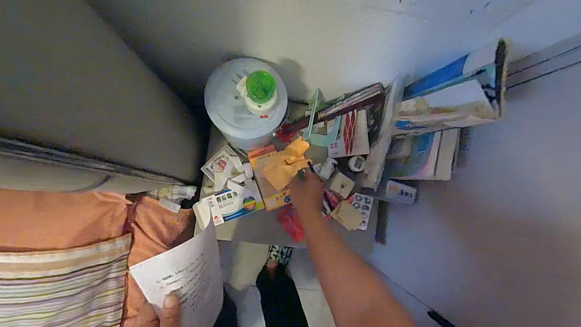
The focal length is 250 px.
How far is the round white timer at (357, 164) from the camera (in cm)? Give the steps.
Edges: (347, 164), (365, 164)
Actual size ≈ 4.3 cm
Size in the image = 365 - 347 = 18 px
Depth = focal length * actual size / size in the image = 250 * 4.3 / 18 = 59.7 cm
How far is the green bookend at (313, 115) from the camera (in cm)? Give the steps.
Edges: (320, 89), (307, 141)
Actual size ≈ 14.4 cm
Size in the image = sqrt((320 - 307)^2 + (141 - 89)^2) = 54 px
Depth = focal length * actual size / size in the image = 250 * 14.4 / 54 = 66.7 cm
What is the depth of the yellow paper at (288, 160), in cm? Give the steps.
Edges: (267, 181), (309, 144)
Actual size ≈ 14.8 cm
Size in the image = sqrt((309 - 267)^2 + (181 - 144)^2) = 56 px
Depth = focal length * actual size / size in the image = 250 * 14.8 / 56 = 66.1 cm
